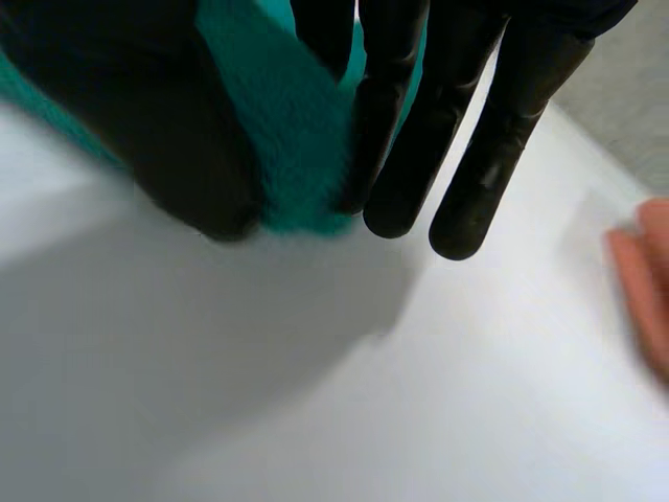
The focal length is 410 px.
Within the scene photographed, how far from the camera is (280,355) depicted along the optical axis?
0.380 ft

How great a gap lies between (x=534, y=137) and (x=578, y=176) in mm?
57

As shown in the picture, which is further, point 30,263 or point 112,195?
point 112,195

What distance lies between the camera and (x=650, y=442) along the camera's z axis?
0.603ft

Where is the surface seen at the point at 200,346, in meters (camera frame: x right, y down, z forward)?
(-0.033, 0.025, 0.105)

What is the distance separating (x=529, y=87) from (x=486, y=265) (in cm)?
10.9

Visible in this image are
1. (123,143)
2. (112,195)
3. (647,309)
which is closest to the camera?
(123,143)

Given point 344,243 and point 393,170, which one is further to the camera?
point 344,243

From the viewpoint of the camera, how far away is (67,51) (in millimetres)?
59

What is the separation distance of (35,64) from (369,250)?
0.122 m

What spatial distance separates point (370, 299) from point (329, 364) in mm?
33

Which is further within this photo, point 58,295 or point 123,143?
point 58,295

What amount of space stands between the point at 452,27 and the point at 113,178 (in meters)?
0.105

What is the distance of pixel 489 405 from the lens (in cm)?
14.7

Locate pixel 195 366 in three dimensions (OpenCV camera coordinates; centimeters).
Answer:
(-3.3, 3.0, 10.2)

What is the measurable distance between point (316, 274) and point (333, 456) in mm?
57

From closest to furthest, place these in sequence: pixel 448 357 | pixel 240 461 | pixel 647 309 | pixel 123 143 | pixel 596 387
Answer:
pixel 123 143, pixel 240 461, pixel 448 357, pixel 596 387, pixel 647 309

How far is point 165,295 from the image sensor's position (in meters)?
0.109

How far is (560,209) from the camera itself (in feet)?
1.005

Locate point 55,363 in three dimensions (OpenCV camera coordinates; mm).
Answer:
(-59, 25, 87)

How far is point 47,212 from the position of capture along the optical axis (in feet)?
0.345

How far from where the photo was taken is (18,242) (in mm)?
97

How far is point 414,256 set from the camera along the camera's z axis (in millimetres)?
177
